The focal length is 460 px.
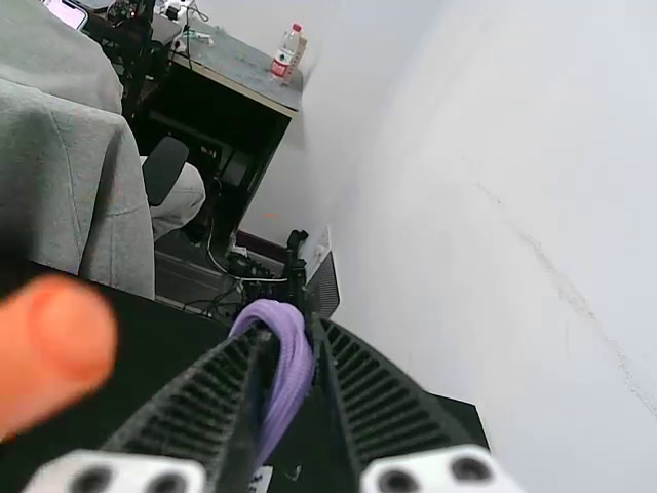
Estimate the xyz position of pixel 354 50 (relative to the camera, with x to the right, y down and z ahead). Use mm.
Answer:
(142, -819, 1996)

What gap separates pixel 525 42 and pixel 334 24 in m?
1.12

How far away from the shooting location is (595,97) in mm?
782

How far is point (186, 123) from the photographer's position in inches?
74.47

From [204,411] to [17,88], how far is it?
54.8 centimetres

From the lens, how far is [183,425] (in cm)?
8.7

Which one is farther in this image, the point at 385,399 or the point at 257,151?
the point at 257,151

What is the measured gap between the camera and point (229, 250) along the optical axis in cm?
215.7

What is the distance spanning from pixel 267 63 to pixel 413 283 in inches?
53.53

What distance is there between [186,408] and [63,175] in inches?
21.27

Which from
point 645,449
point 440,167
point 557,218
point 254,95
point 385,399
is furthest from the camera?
point 254,95

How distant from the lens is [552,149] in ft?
2.77

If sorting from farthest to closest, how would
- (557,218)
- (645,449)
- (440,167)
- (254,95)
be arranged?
1. (254,95)
2. (440,167)
3. (557,218)
4. (645,449)

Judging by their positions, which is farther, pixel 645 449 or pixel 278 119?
pixel 278 119

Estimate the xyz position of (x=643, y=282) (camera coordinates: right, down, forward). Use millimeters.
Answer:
(410, 53, 592)

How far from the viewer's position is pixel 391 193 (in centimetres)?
153.6

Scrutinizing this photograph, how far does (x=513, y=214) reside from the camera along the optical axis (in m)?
0.89

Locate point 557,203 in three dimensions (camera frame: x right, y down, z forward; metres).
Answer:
(0.399, -0.063, 0.786)

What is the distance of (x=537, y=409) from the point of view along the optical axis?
2.235 feet

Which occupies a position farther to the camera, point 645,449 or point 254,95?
point 254,95

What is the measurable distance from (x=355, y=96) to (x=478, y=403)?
1581 mm

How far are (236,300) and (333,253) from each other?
0.45 meters

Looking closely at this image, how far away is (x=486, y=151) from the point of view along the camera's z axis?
1.07 m
